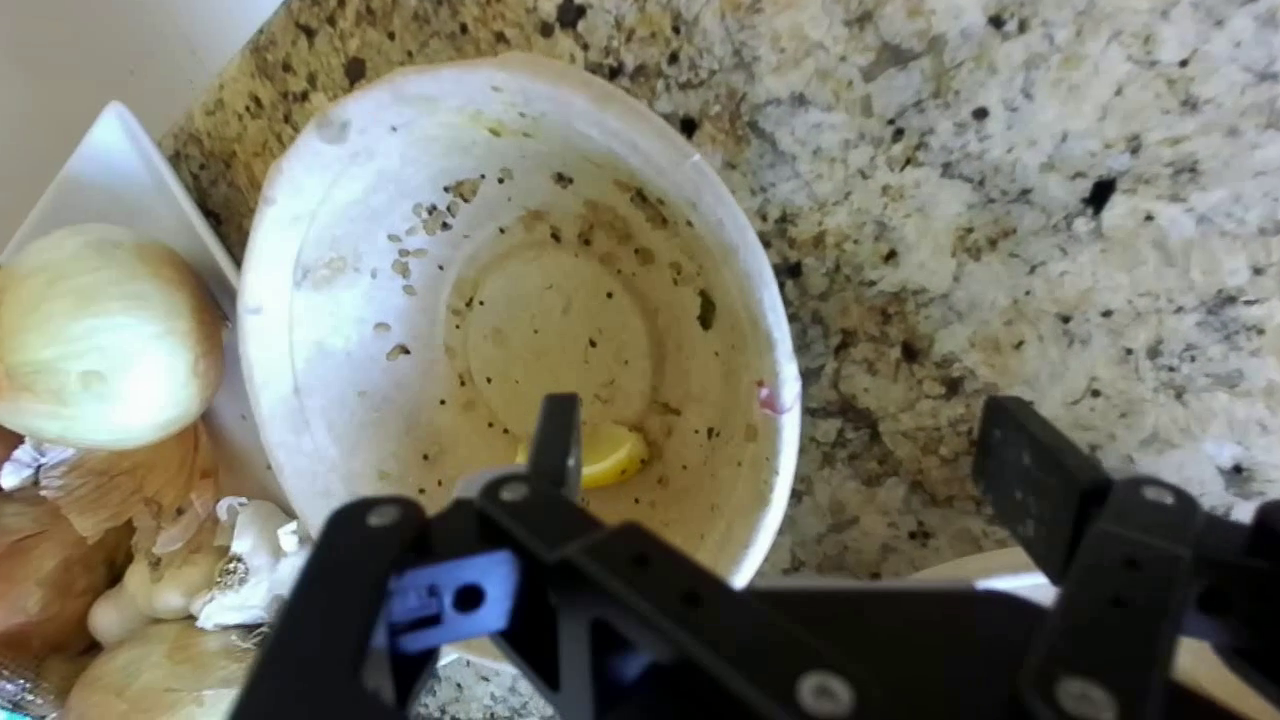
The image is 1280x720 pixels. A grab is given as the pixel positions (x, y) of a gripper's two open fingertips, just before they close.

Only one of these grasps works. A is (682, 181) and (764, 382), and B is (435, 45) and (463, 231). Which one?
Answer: B

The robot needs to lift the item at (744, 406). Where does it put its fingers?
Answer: [[596, 287], [804, 138]]

